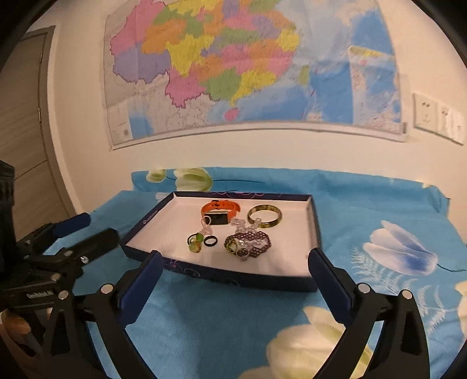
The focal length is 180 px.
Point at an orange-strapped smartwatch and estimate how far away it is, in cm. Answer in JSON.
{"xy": [218, 212], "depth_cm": 30.5}
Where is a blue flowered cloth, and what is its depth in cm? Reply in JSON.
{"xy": [380, 213], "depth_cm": 27.1}
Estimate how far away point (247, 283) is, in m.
0.192
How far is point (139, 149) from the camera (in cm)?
52.3
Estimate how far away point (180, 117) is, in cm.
42.3
